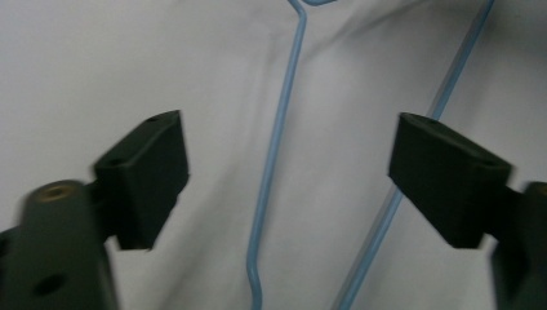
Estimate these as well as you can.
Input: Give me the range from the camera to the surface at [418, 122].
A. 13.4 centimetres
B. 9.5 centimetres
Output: B
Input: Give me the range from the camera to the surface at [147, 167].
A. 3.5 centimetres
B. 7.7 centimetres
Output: B
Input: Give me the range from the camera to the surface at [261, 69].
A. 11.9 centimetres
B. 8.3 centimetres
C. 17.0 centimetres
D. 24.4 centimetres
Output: C
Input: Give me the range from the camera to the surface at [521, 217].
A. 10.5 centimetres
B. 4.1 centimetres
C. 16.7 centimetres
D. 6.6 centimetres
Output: D
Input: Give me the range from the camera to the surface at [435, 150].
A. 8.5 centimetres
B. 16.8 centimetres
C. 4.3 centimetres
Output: A
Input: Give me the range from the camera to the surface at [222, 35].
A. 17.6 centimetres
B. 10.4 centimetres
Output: A
